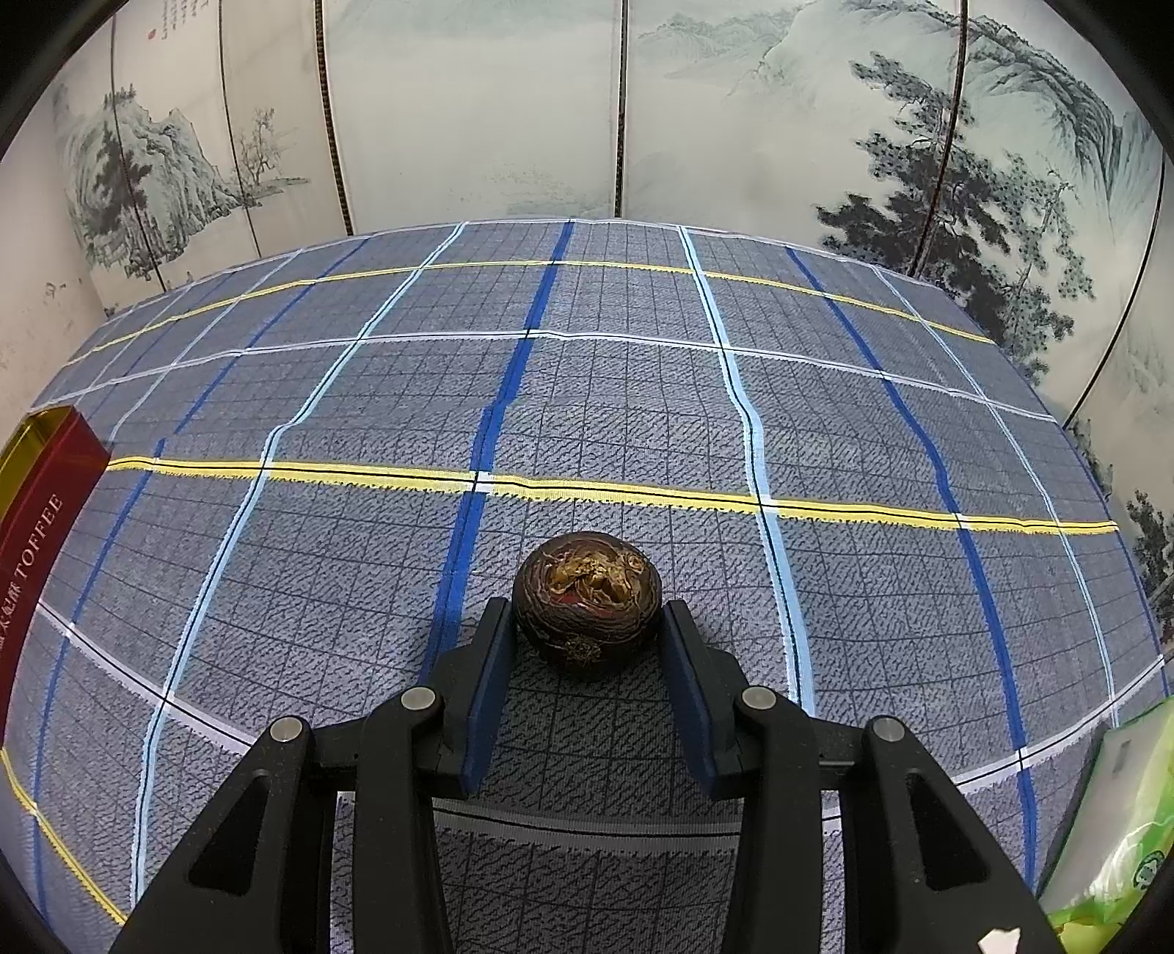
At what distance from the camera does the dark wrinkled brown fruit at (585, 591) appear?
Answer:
roughly 4.2 inches
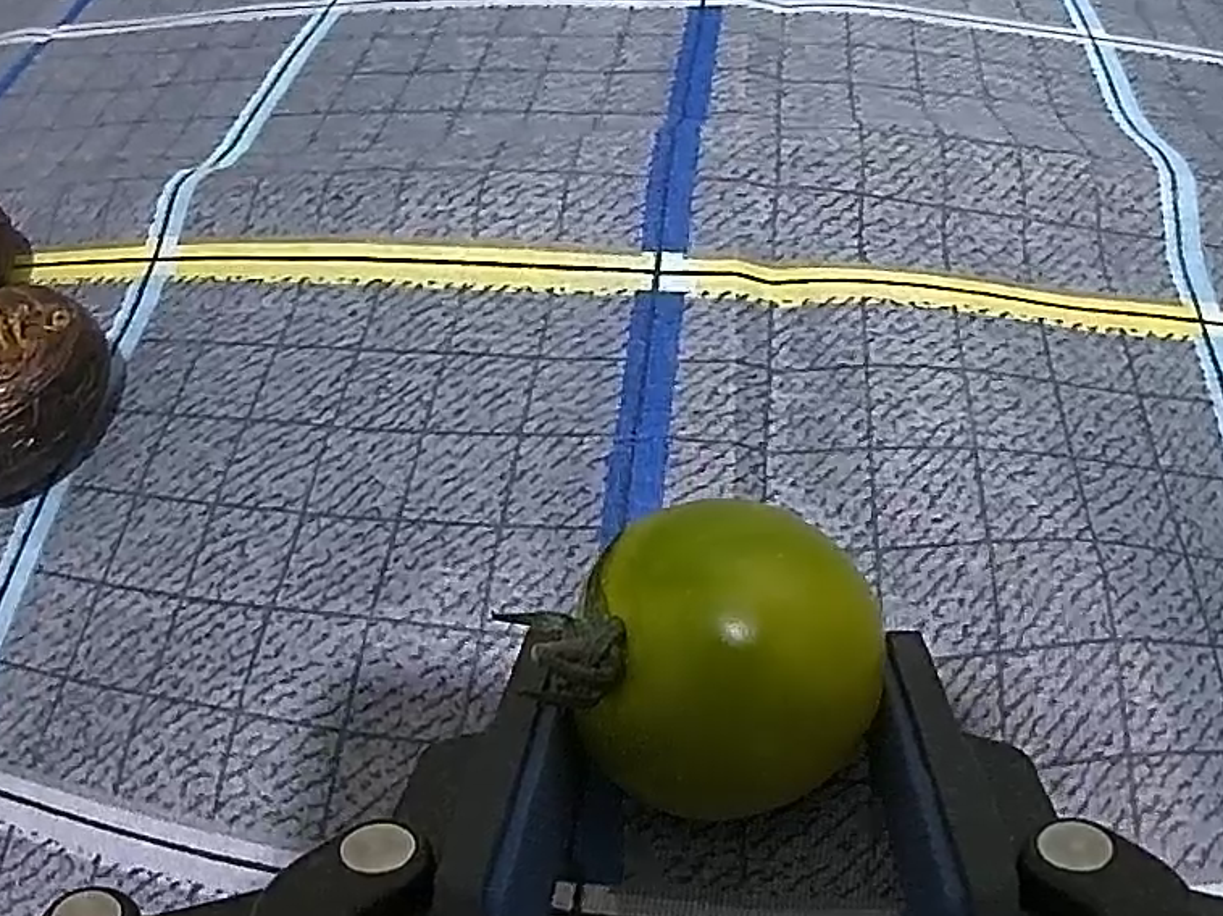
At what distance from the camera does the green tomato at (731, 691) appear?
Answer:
roughly 3.8 inches
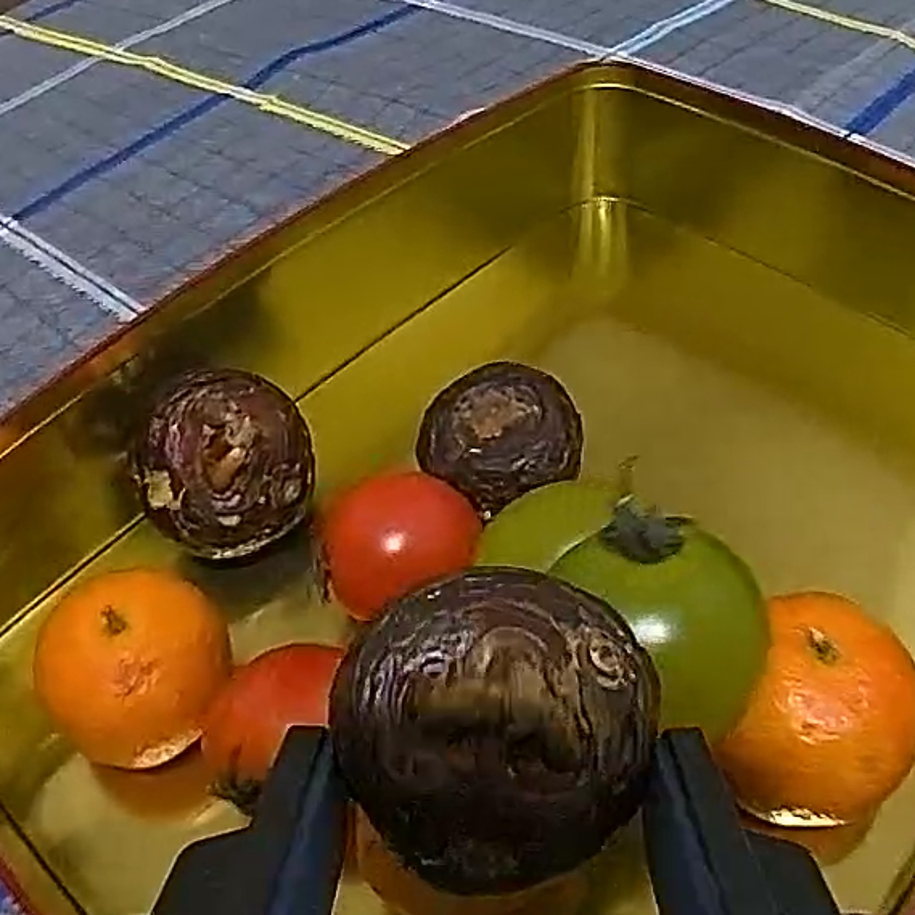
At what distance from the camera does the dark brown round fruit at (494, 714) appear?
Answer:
roughly 4.1 inches
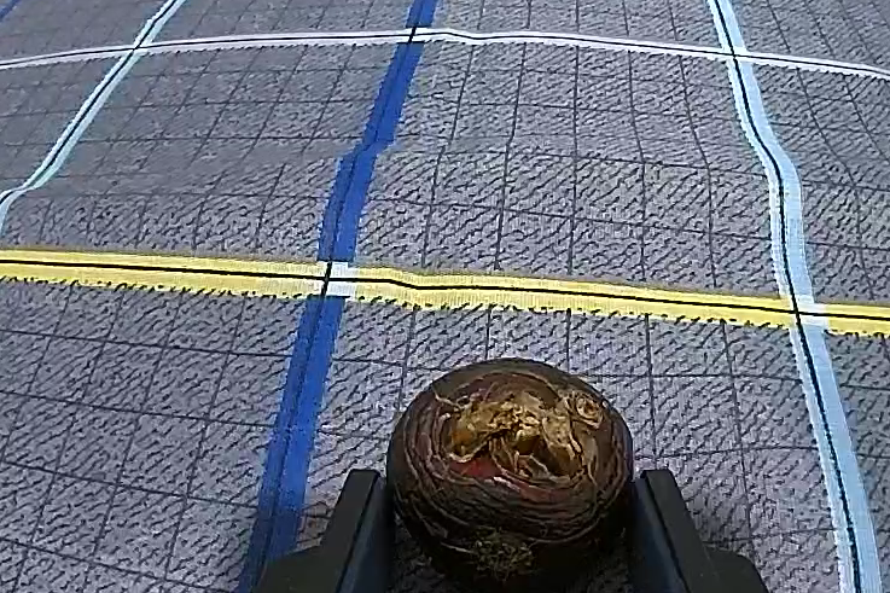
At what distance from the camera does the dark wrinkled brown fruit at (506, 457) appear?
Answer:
roughly 4.2 inches
